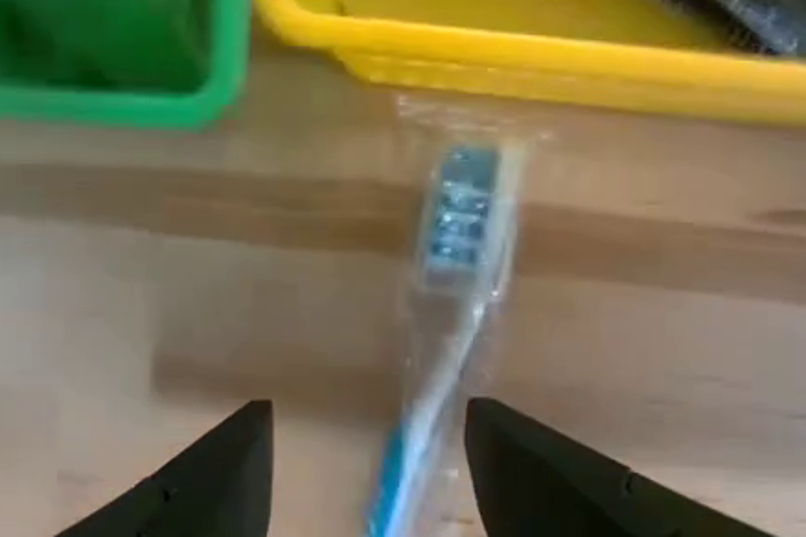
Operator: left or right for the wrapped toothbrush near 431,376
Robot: Right
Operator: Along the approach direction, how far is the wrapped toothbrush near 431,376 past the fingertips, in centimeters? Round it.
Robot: Roughly 4 centimeters
